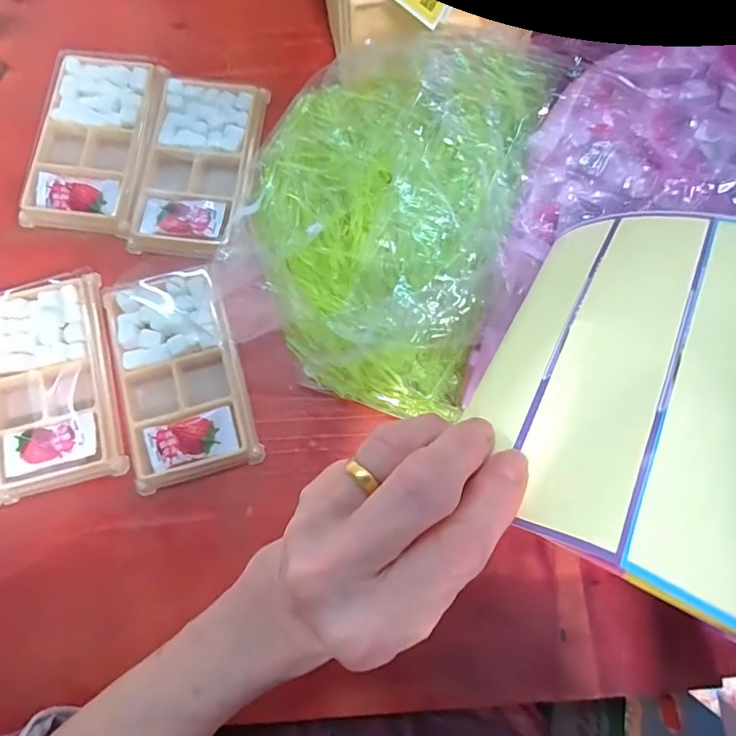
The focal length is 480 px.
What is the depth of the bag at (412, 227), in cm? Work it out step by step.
Edges: (487, 33), (355, 402)
True size ≈ 24.3 cm
Size in the image = √((487 - 355)² + (402 - 33)²) = 392 px
Distance = focal length · true size / size in the image = 480 · 24.3 / 392 = 29.8 cm
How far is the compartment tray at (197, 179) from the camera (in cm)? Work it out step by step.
Edges: (220, 82), (173, 255)
True size ≈ 12.8 cm
Size in the image = √((220 - 173)² + (255 - 82)²) = 179 px
Distance = focal length · true size / size in the image = 480 · 12.8 / 179 = 34.3 cm
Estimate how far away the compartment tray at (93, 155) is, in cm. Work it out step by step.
Edges: (114, 56), (70, 230)
True size ≈ 12.9 cm
Size in the image = √((114 - 70)² + (230 - 56)²) = 179 px
Distance = focal length · true size / size in the image = 480 · 12.9 / 179 = 34.6 cm
